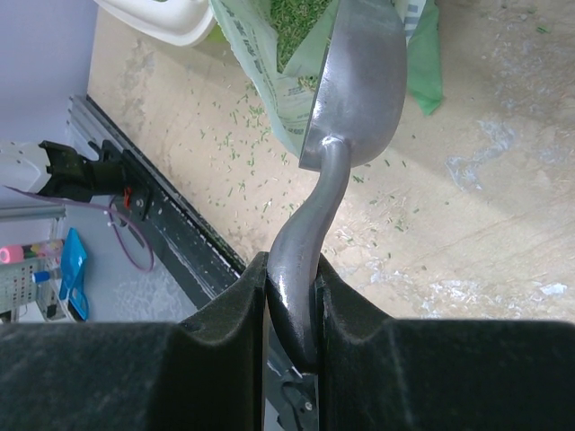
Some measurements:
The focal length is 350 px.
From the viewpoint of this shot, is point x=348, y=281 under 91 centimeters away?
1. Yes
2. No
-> 1
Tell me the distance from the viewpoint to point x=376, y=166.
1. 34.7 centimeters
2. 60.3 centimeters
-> 1
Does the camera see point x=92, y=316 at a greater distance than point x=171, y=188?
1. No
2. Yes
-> 2
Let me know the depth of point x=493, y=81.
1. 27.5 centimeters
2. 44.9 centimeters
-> 1
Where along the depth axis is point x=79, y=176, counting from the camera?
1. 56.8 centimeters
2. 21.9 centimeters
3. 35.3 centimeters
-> 1
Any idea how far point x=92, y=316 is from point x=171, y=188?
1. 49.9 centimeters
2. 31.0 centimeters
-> 1
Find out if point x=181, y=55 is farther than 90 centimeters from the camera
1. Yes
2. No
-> 2
